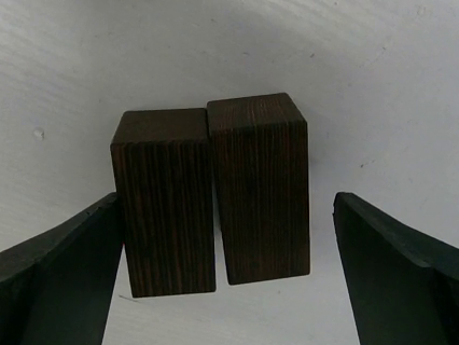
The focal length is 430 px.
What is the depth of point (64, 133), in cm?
14.9
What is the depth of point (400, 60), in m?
0.150
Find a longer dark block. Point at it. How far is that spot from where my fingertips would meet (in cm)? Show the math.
Where the fingertips would meet: pixel (233, 191), depth ≈ 14.9 cm
Longer dark block: pixel (258, 134), depth ≈ 12.6 cm
Forward = object depth - fingertip depth = 12.6 - 14.9 = -2.3 cm
Right of the fingertips ≈ 0.8 cm
Down from the fingertips ≈ -2.0 cm
Straight-line distance = √(forward² + right² + down²) = √((-2.3)² + 0.8² + (-2.0)²) = 3.2 cm
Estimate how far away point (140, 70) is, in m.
0.143
